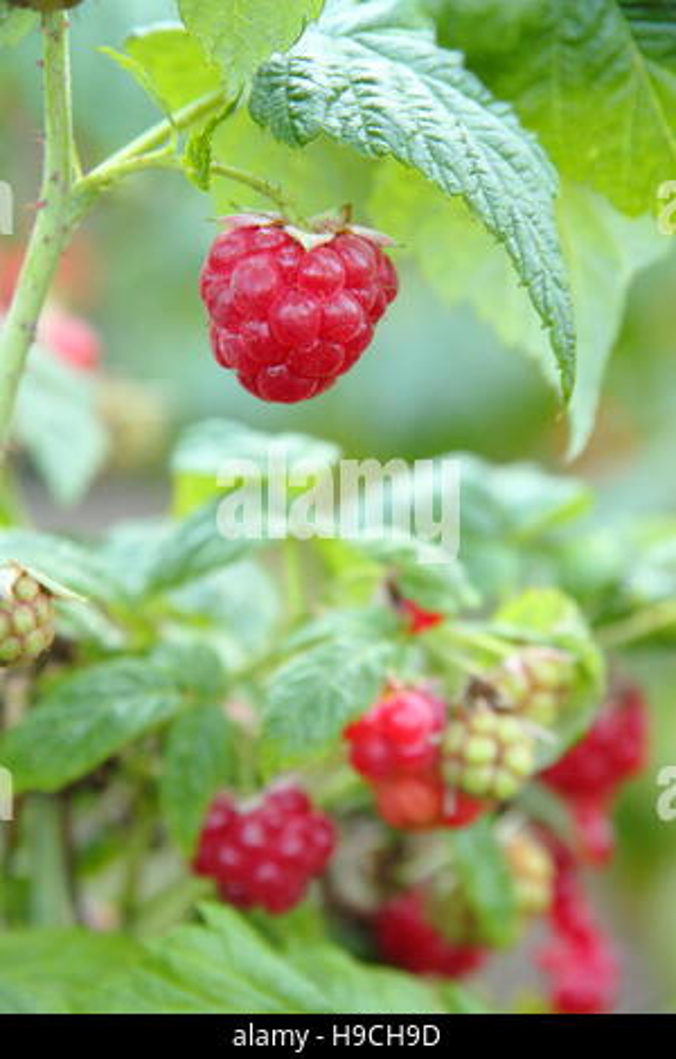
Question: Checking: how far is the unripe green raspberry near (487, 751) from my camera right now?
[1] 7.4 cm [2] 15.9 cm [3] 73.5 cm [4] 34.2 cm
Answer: [4]

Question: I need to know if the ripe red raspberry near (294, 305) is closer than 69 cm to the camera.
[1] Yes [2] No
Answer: [1]

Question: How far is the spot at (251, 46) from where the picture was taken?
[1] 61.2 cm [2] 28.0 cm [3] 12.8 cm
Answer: [2]

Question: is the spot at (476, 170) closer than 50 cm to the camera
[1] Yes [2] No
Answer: [1]

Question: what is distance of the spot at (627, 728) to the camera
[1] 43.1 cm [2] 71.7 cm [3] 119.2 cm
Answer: [1]

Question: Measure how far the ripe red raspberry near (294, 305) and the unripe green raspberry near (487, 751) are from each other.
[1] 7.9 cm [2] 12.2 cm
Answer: [1]

